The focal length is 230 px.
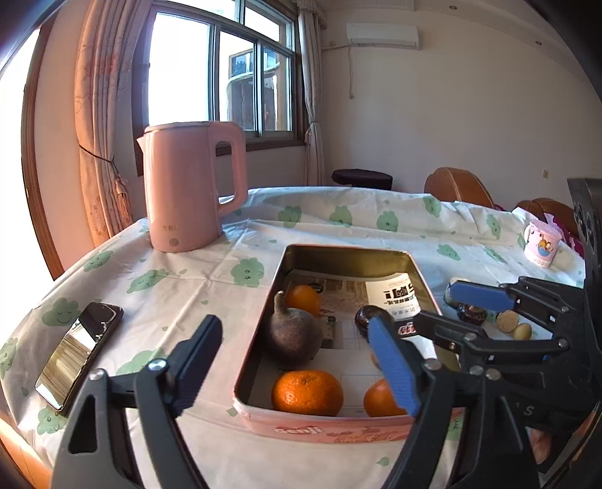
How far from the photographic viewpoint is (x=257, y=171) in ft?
5.38

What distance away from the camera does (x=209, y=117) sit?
1192 mm

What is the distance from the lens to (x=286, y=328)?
15.7cm

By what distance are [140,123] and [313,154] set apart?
176.3 centimetres

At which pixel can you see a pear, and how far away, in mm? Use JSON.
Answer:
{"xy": [291, 332], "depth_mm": 154}

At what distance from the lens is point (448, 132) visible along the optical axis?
173.9 cm

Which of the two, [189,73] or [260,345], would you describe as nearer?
[260,345]

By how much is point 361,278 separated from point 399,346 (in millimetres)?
202

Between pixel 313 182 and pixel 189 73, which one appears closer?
pixel 189 73

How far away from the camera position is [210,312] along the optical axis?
231 mm

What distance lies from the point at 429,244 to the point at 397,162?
2.22 meters

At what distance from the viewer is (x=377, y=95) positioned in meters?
1.89

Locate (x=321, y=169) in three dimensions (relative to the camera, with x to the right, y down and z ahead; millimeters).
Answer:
(288, -931, 2290)

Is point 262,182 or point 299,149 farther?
point 299,149

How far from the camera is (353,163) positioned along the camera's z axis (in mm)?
2361

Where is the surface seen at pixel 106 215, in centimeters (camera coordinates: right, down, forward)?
(-70.3, -15.7, 63.9)

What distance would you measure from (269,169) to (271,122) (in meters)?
0.52

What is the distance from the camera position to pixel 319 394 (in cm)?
11.3

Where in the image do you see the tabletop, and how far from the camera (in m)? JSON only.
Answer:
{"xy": [225, 263], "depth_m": 0.316}
